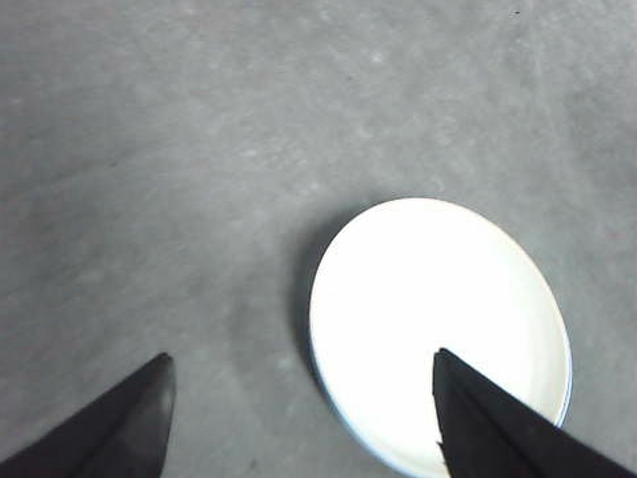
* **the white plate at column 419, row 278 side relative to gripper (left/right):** right
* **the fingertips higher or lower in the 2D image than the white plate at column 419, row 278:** lower
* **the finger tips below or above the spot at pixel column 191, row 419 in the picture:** above
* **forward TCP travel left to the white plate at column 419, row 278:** 0.321 m
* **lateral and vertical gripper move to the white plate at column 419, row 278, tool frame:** right 0.087 m, then down 0.135 m
